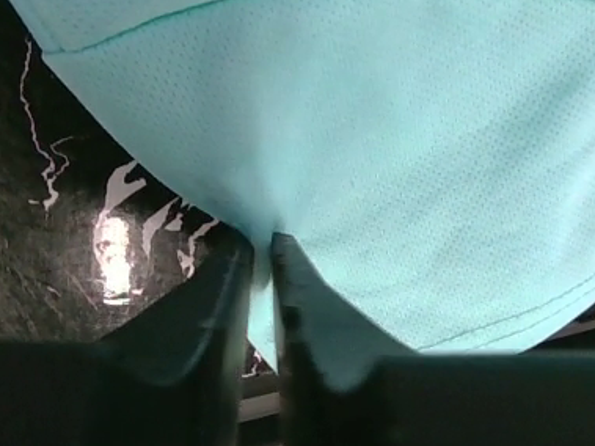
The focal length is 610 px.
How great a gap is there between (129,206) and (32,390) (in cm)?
10.2

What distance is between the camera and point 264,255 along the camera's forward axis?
0.150m

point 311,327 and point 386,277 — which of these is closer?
point 311,327

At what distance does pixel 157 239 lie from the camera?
14.1 cm

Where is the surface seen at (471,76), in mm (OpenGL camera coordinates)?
(38, 32, -135)

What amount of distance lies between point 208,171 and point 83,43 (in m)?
0.038

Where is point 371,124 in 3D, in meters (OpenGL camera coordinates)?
(0.016, 0.022, -0.135)

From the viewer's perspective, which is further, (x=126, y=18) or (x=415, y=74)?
(x=415, y=74)

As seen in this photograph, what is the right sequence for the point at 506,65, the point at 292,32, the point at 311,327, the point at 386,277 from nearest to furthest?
1. the point at 311,327
2. the point at 292,32
3. the point at 506,65
4. the point at 386,277

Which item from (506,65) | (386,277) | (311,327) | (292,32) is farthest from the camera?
(386,277)

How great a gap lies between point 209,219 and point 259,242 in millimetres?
13

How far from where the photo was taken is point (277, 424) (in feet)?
0.722

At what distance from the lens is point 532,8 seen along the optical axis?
12.9 centimetres

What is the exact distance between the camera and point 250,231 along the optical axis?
14.4 centimetres

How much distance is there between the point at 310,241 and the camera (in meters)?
0.151

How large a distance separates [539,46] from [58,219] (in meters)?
0.111

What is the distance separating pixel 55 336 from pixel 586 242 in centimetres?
14.4

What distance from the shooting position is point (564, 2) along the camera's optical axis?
0.130 metres

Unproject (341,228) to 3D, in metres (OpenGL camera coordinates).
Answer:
(0.011, -0.001, -0.151)

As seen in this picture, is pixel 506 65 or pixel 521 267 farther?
pixel 521 267

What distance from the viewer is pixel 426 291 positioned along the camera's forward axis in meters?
0.173

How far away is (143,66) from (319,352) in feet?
0.203

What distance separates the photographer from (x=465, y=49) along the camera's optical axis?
0.130 meters
